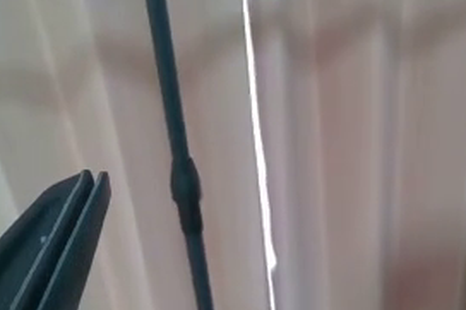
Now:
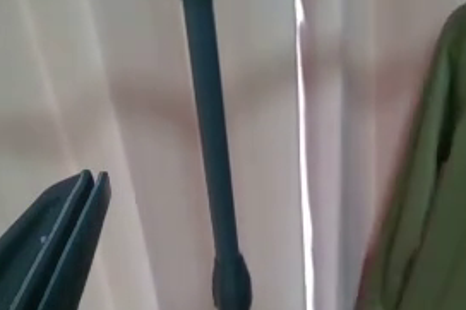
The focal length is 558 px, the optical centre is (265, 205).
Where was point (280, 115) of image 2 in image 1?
[233, 68]
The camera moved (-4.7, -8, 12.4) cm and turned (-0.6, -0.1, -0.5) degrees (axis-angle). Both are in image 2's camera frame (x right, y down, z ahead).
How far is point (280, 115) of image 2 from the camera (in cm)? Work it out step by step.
Match in image 1: (233, 68)
Lens distortion: small
With the camera's turn undone = (233, 68) rotated by (0.6, 0.1, 0.5) degrees = (235, 62)
Shift in y = 62 - 115 = -53 px
Pixels from centre = 62 - 205 = -143 px
Depth = (focal length * move down - pixels from centre * move ahead) / shift = (558 * (-8) - (-143) * 12.4) / (-53) = (-4464 - (-1773.2)) / (-53) = -2690.8 / (-53) = 50.8 cm
